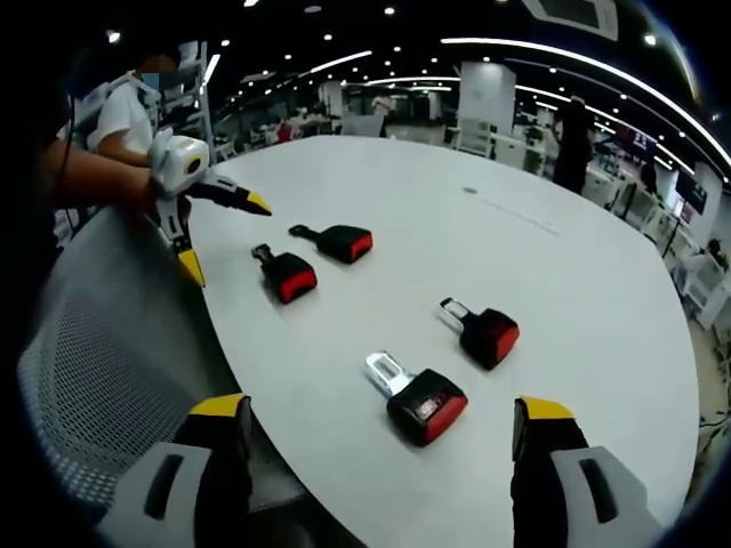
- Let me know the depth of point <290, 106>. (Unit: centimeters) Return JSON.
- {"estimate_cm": 415.7}
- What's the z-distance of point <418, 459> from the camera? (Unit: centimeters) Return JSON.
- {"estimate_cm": 14.9}
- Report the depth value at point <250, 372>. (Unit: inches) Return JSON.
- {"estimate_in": 8.1}
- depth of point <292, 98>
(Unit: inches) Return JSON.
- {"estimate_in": 162.1}
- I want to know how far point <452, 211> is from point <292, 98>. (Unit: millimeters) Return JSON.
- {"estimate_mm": 5811}
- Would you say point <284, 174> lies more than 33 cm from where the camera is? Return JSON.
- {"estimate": true}
